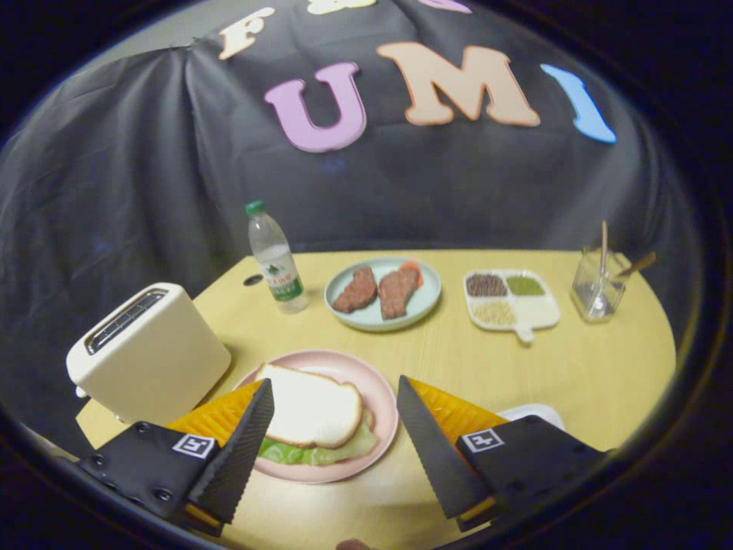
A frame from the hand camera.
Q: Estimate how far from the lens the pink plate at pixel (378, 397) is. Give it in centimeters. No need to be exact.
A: Roughly 26cm.
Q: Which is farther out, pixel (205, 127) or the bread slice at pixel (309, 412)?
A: Pixel (205, 127).
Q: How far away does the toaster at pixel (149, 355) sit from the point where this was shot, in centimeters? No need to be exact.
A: Roughly 20cm.
